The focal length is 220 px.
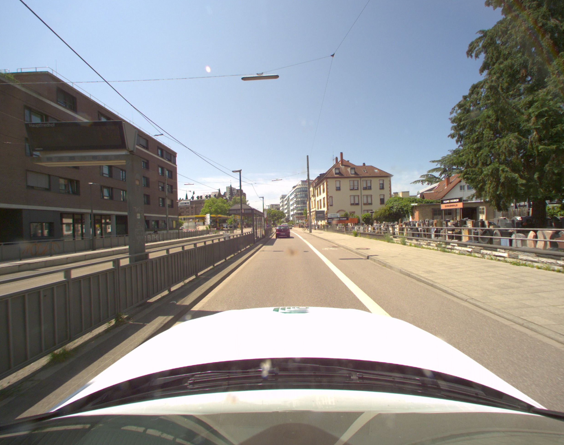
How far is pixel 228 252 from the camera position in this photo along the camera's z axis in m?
9.55

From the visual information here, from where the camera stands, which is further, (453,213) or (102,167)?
(453,213)

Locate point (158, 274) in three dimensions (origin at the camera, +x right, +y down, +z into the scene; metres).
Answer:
(-2.43, 1.02, 4.45)

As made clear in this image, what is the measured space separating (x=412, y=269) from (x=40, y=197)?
30.9m

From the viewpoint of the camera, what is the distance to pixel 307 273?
22.9ft

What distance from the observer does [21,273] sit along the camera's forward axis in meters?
9.80

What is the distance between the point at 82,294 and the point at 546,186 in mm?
13954

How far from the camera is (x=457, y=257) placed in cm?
766

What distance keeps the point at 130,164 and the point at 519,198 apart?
13.1 m

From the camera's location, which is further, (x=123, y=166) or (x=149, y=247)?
(x=149, y=247)

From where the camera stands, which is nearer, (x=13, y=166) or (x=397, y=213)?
(x=13, y=166)

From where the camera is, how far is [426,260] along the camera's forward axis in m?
7.87

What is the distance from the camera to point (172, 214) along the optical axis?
45281 millimetres

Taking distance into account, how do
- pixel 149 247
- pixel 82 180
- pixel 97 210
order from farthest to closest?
pixel 97 210
pixel 82 180
pixel 149 247

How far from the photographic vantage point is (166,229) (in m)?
43.2

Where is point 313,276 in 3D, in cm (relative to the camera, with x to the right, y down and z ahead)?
(96, 159, 662)

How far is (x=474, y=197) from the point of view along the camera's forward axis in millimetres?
9993

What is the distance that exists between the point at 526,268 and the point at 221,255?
30.3 ft

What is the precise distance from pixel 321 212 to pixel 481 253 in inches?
1634

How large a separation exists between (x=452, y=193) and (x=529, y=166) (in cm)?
4363

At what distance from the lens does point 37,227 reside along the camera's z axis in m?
21.8

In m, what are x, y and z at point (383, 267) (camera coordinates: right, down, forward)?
(3.53, 1.56, 7.60)

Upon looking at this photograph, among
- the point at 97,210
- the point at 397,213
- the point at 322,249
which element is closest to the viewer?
the point at 322,249
